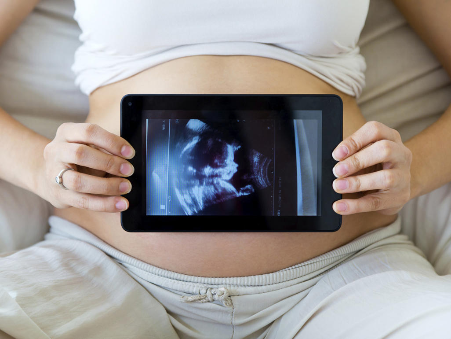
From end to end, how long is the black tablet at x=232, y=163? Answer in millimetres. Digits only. 176
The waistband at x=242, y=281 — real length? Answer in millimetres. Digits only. 334
